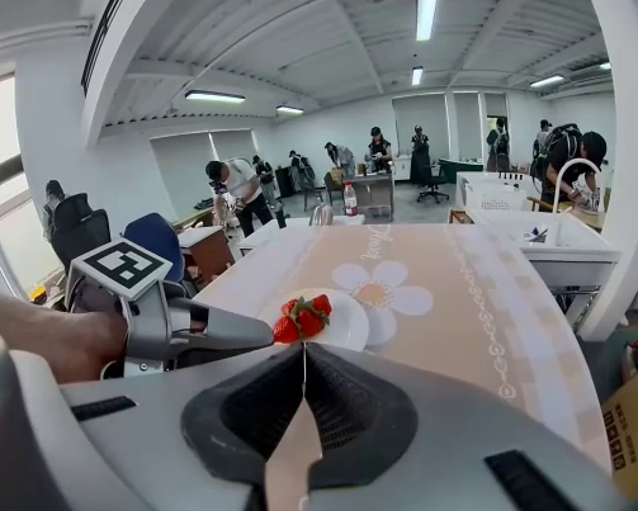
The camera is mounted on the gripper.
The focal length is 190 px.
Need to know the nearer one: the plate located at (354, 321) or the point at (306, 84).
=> The plate located at (354, 321).
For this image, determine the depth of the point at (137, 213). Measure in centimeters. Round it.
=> 261 centimeters.
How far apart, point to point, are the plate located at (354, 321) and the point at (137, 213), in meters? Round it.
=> 4.21 meters.
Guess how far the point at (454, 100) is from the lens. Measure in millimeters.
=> 3713 millimeters.
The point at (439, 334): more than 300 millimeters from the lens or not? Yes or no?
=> No.
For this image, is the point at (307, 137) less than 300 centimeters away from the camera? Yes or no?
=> No.
